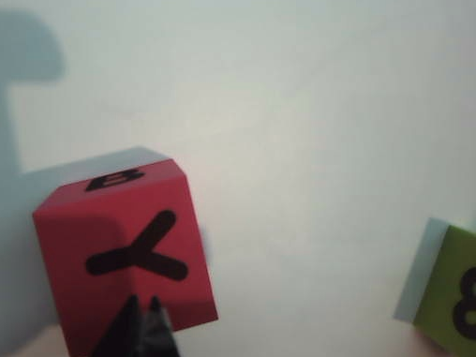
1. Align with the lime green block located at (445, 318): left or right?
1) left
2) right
2
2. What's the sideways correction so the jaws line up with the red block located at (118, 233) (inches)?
0.5 inches left.
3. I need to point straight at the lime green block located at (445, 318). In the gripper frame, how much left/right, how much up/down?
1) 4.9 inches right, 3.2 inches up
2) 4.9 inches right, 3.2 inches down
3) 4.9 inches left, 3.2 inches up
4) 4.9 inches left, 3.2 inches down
2
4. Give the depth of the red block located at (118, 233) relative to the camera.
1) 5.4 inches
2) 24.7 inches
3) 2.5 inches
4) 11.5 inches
1
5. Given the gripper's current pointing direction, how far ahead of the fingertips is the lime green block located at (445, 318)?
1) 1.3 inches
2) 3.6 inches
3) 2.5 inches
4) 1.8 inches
3
